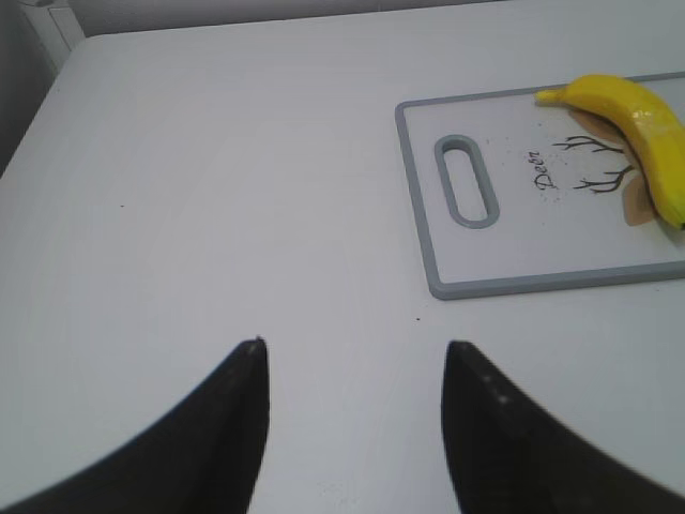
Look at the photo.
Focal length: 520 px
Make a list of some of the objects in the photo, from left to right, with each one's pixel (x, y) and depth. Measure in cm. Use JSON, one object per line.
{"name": "white cutting board", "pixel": [548, 233], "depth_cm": 41.1}
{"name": "yellow banana", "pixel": [656, 135], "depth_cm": 42.6}

